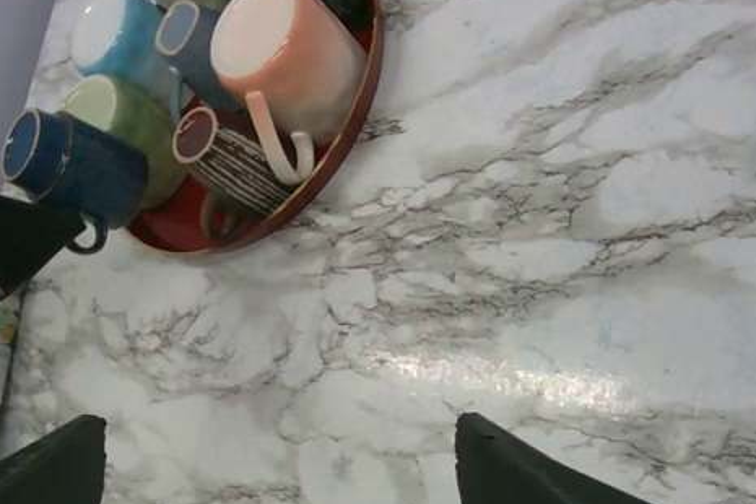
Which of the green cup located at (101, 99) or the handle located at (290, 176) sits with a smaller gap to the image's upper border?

The green cup.

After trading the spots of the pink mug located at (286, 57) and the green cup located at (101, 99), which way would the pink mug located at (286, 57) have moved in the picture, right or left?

Left.

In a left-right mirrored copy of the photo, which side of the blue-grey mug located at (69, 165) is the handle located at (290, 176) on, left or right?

Left.

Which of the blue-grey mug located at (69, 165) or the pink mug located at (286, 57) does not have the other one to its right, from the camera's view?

The pink mug.

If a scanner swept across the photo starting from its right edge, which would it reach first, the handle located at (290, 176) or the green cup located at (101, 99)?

The handle.

